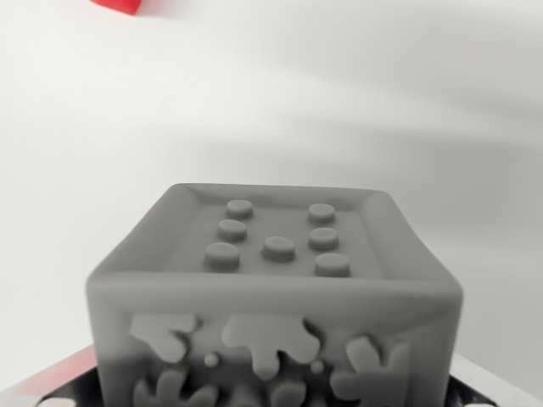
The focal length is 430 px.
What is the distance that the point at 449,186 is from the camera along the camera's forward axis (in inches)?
10.40

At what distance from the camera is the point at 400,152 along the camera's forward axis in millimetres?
258

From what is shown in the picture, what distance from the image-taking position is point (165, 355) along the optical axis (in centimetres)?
7.2

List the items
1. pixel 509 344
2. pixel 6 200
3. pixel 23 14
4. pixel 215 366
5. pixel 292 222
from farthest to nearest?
1. pixel 509 344
2. pixel 6 200
3. pixel 23 14
4. pixel 292 222
5. pixel 215 366

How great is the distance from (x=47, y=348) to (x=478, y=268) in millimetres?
294

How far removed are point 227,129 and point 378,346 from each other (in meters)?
0.20

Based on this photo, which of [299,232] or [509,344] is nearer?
[299,232]

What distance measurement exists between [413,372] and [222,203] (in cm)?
5.5

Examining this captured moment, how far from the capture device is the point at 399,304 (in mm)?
69

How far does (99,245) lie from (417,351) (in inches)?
9.70

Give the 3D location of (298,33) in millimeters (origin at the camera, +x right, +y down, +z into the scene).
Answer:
(11, -95, 240)

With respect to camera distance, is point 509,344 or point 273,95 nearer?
point 273,95

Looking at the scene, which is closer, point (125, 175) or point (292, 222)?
point (292, 222)

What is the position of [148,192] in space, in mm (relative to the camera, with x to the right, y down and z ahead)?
(-81, -8, 266)

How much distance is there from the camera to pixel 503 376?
0.30 m

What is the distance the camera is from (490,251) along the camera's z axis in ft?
0.91

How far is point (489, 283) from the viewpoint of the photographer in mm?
283

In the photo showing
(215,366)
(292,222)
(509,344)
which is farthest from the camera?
(509,344)

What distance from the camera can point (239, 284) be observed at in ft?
0.23

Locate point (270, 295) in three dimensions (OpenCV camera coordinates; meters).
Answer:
(-0.001, 0.014, 0.068)

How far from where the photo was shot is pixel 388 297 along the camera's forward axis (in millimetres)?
69

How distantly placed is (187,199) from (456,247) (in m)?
0.22
